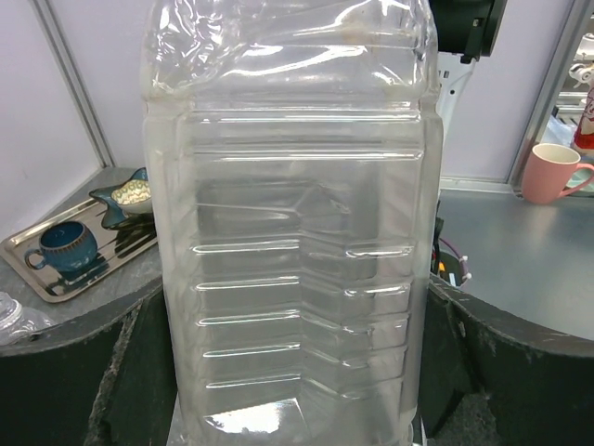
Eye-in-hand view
The z-distance from the camera to the surface at [480, 373] is 3.3 inches.
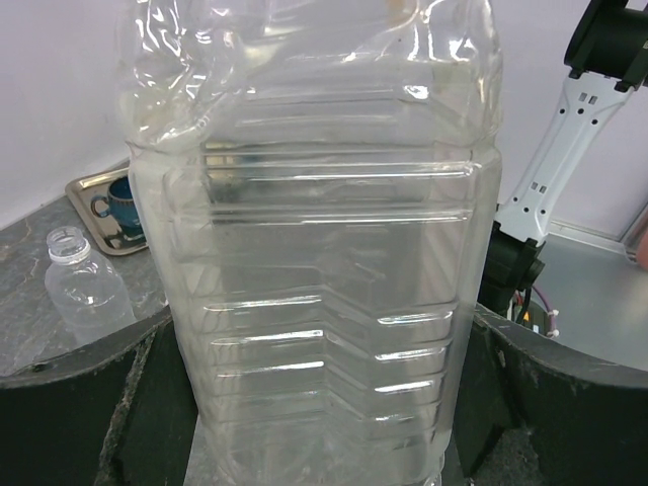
The z-distance from the camera to the surface at [94, 155] is 31.3 inches.
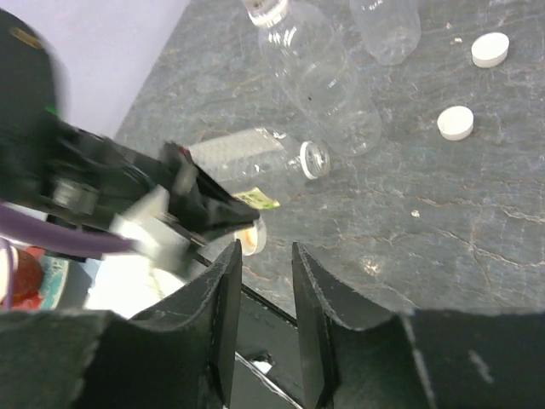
The z-distance from the camera to the surface at [274, 279] is 15.1 inches.
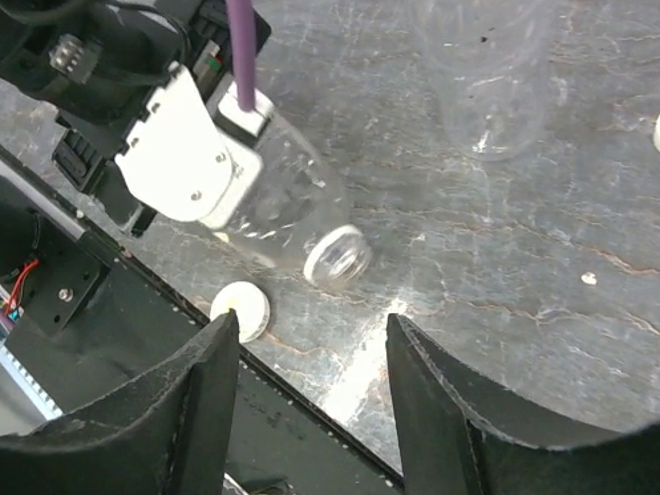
The z-distance from the camera to the surface at [538, 174] is 12.5 inches.
